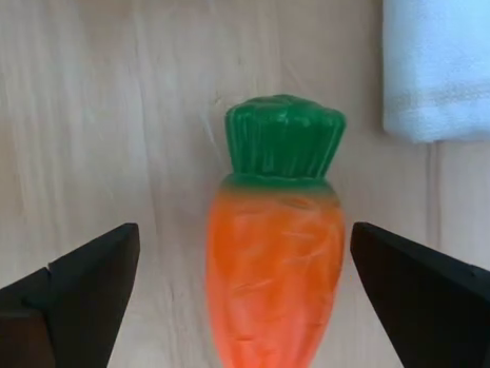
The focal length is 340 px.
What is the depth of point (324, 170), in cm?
9.0
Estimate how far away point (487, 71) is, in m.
0.10
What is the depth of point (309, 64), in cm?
11.3
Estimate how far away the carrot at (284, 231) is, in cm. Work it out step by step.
Real span ≈ 3.6 cm
Edge pixels: (208, 231), (345, 231)
Span in pixels = 345 - 208 = 137 px
Depth = focal length * real span / span in pixels = 340 * 3.6 / 137 = 8.9 cm
